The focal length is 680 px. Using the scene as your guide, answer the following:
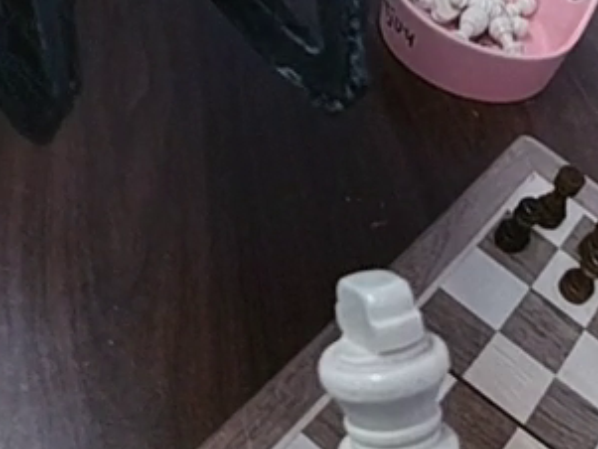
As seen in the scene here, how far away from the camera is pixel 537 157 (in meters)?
0.332

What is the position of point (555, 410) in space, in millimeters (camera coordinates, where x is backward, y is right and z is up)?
(-248, 99, -76)

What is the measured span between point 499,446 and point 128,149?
0.219 m

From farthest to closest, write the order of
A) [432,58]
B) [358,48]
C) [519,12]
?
[519,12]
[432,58]
[358,48]

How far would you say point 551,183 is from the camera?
1.052 feet

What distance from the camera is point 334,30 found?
142 mm

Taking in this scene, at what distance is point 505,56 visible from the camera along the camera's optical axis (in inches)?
13.98

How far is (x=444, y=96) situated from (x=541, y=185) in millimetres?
93

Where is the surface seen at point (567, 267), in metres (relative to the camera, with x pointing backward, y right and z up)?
(-0.292, 0.122, -0.021)

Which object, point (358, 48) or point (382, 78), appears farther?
point (382, 78)

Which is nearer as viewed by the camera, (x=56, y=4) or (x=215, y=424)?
(x=56, y=4)

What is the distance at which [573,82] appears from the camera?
41.3 cm

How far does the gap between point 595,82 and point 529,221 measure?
0.200 meters

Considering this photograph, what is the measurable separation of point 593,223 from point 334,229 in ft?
0.417

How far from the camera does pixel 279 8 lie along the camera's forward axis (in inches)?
6.31

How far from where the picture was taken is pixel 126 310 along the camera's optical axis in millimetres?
278

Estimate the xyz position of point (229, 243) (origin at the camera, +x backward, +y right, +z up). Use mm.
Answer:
(-305, -31, -9)

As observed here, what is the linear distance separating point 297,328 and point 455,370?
7.0 centimetres

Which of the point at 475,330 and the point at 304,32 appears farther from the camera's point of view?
the point at 475,330

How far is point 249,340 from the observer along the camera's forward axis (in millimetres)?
279

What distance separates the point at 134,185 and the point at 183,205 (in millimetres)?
26

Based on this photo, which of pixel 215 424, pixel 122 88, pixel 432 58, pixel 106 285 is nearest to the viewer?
pixel 215 424

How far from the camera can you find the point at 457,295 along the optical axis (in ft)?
0.903
